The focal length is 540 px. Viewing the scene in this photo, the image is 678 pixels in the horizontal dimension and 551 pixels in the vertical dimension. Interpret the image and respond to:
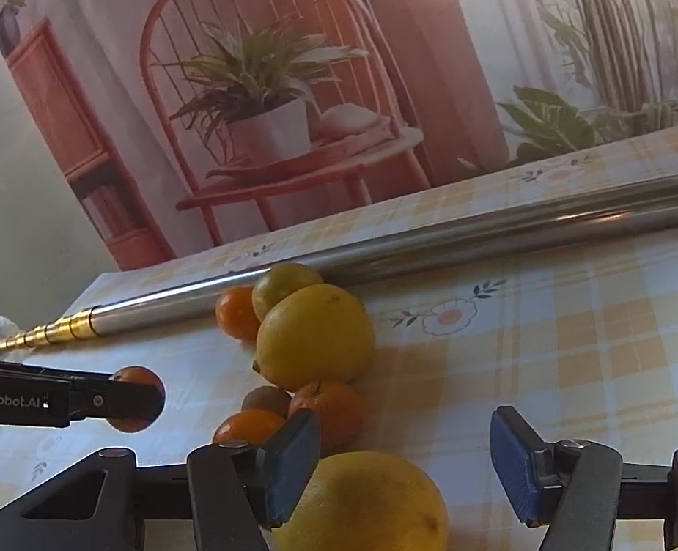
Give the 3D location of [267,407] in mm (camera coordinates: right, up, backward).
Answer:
(-36, -65, -267)

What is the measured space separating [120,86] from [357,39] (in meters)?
0.43

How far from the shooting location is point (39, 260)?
1.27 m

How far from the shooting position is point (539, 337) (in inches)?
9.93

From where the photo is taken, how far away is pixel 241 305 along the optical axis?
0.36 metres

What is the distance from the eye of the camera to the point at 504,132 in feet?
2.28

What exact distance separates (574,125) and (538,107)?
5.3cm

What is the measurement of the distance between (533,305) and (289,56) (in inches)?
23.22

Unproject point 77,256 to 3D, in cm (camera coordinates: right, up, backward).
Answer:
(-67.8, 5.1, -130.2)

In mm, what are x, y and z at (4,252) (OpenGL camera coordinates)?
(-869, 64, -1228)

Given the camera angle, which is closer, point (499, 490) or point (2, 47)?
point (499, 490)

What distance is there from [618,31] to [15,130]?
128.2cm

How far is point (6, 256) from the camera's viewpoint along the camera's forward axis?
48.51 inches

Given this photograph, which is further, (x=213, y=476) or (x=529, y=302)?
(x=529, y=302)

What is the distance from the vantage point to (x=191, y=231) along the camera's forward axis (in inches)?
39.25

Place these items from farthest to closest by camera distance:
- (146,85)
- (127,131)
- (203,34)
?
1. (127,131)
2. (146,85)
3. (203,34)

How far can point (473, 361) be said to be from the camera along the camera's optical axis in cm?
26.1

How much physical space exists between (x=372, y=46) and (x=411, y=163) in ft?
0.59

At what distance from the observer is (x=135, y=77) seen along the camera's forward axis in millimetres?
834

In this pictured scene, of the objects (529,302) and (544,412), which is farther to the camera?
(529,302)

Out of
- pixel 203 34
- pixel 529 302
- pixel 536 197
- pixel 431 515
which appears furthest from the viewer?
pixel 203 34

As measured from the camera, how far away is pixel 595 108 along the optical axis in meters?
0.62

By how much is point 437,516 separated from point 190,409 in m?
0.21
